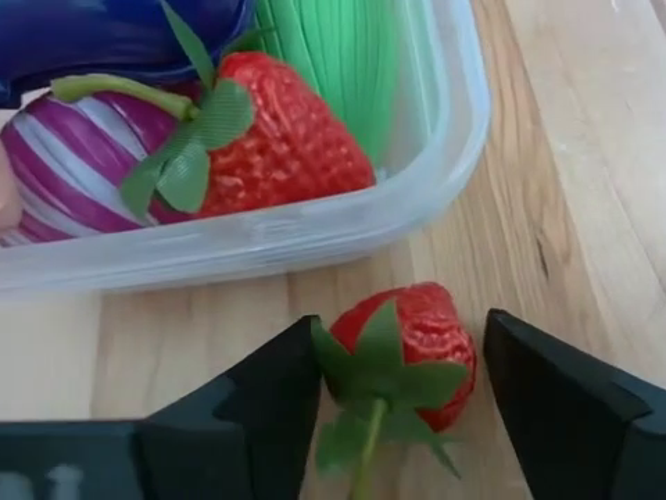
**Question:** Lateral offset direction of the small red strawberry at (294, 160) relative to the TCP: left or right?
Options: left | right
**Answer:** left

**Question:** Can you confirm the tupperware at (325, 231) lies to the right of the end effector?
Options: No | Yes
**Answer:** No

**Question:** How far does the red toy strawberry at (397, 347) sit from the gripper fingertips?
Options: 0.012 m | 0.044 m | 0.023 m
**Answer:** 0.023 m

